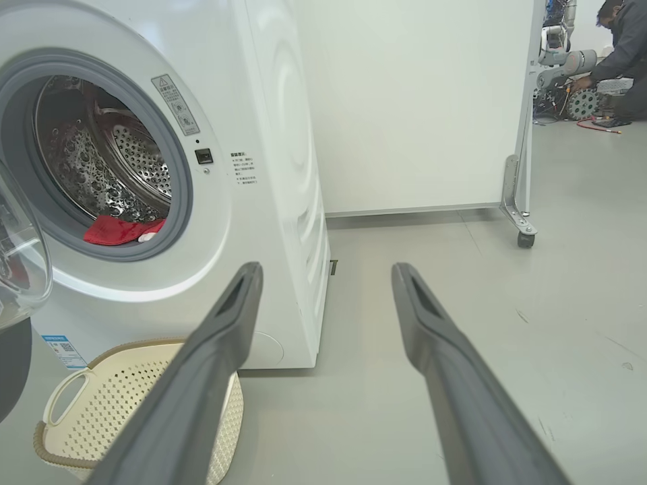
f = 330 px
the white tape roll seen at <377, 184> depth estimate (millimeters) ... Not found
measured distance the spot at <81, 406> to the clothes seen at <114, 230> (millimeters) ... 313
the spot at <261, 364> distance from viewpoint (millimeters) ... 679
